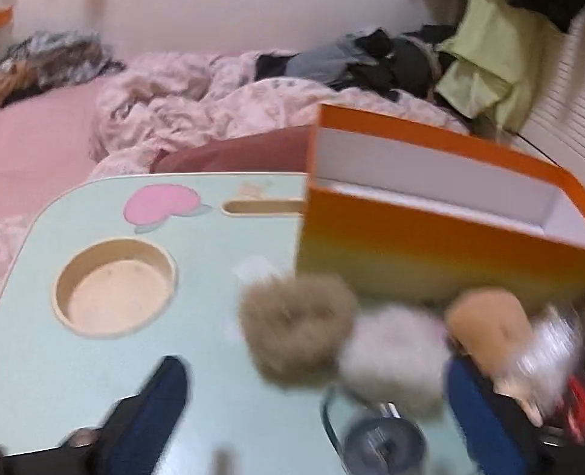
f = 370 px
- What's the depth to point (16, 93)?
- Point (16, 93) sits about 96.8 centimeters away.
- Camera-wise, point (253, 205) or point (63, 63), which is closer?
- Point (253, 205) sits closer.
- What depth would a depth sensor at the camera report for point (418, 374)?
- 14.5 centimeters from the camera.
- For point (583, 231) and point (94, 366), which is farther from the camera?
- The farther one is point (583, 231).
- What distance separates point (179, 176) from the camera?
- 29.2 centimeters, roughly.
